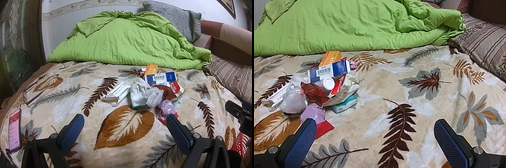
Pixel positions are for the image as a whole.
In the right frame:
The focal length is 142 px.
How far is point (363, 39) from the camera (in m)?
0.580
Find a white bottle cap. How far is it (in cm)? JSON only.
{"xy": [328, 83], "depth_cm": 30.1}
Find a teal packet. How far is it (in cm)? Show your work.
Pixel: (345, 105)
Edge pixels: (333, 111), (357, 97)
Apparent size = √((357 − 333)² + (111 − 97)²) = 28 px
Actual size ≈ 6.2 cm
Distance from the camera = focal length × actual size / apparent size = 142 × 6.2 / 28 = 31.4 cm
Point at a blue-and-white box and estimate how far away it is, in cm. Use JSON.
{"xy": [330, 69], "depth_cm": 32.8}
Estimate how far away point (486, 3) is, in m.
0.549
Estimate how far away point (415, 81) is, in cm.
38.9
